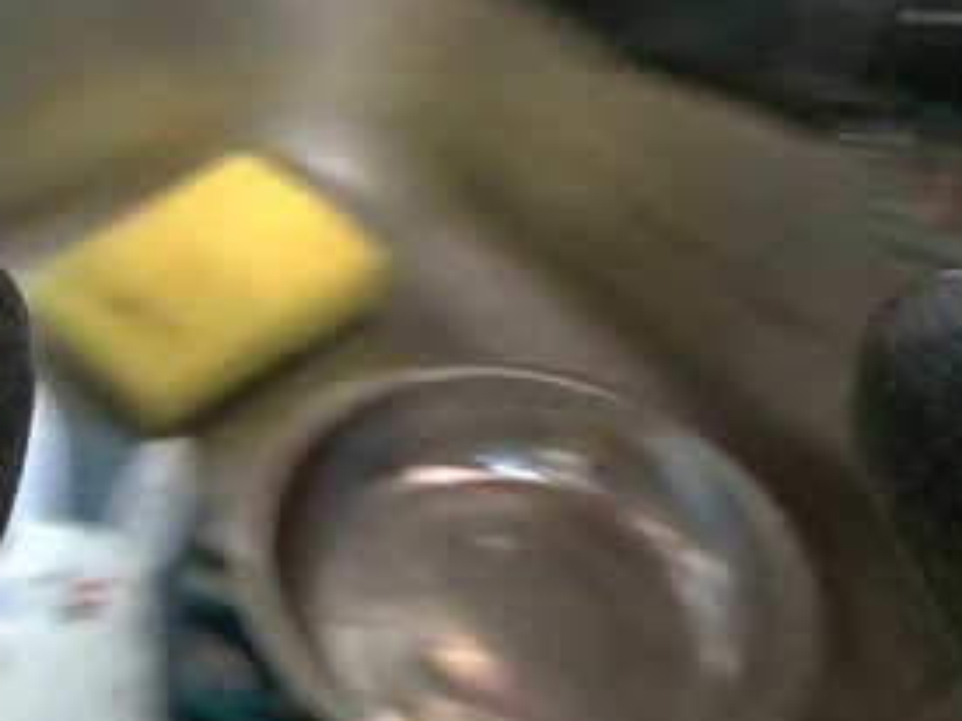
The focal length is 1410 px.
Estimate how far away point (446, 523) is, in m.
0.401
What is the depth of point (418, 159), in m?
0.462
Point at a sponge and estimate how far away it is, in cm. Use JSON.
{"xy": [239, 267], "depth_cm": 44.4}
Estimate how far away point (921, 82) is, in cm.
19.0
